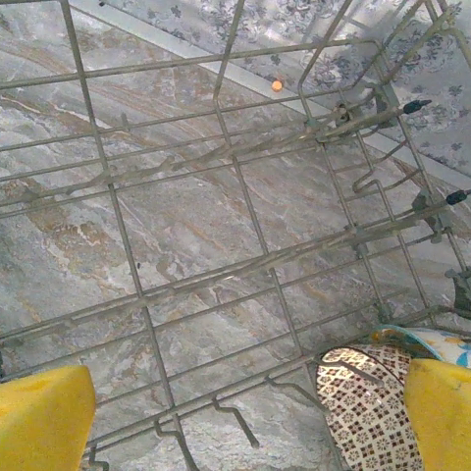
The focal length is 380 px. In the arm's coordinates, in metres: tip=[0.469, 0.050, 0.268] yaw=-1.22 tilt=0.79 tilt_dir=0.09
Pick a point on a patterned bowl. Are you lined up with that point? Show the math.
Patterned bowl: pixel (442, 345)
Going straight down, the gripper lands at: (176, 369)
Error right in the image: about 0.162 m
Error up in the image: about 0.012 m
Image right, in the arm's axes = (cos(yaw), sin(yaw)) = (cos(-1.22), sin(-1.22)) = (0.344, -0.939)
Image up, in the arm's axes = (-sin(yaw), cos(yaw)) = (0.939, 0.344)
Move = error right * image right + error up * image up = 0.162 * (0.344, -0.939) + 0.012 * (0.939, 0.344) = (0.067, -0.148) m
New position = tip + move = (0.469, 0.050) + (0.067, -0.148) = (0.536, -0.098) m
Distance to move = sqrt(0.067^2 + (-0.148)^2) = 0.162 m
Lined up (within 0.02 m)? 0.162 >= 0.02, so no
